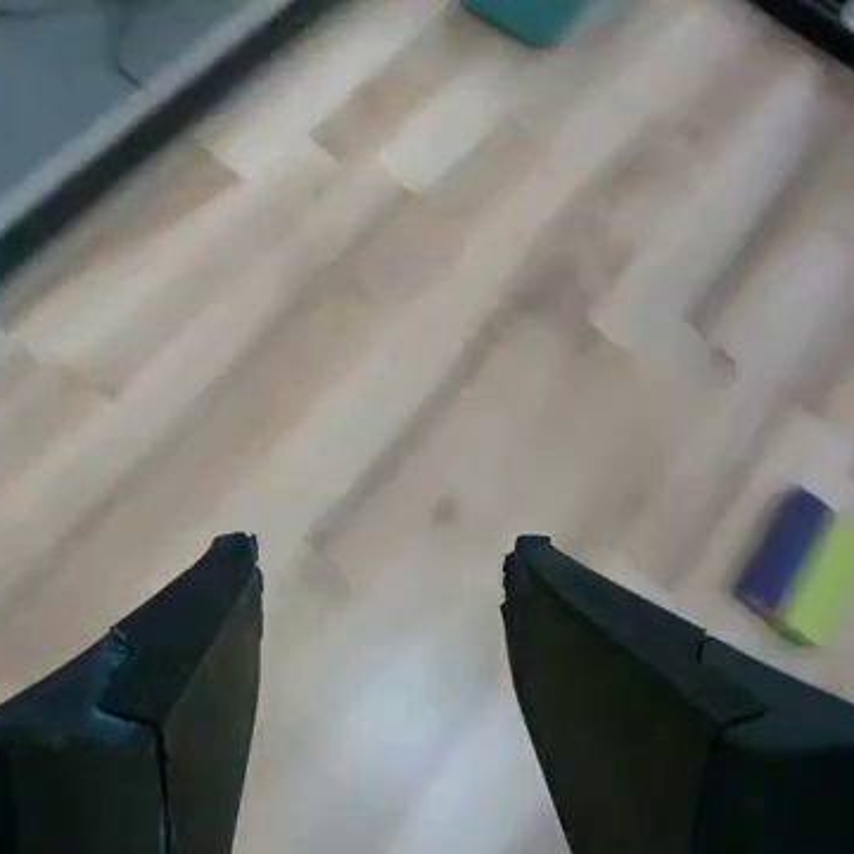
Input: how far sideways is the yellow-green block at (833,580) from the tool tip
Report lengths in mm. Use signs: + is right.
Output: 277
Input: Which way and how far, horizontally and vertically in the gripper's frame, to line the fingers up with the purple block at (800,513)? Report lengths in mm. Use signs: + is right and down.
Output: 265, 135
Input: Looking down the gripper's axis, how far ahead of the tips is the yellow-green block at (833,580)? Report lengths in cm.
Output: 27.4
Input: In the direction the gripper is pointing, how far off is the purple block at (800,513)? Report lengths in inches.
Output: 11.7
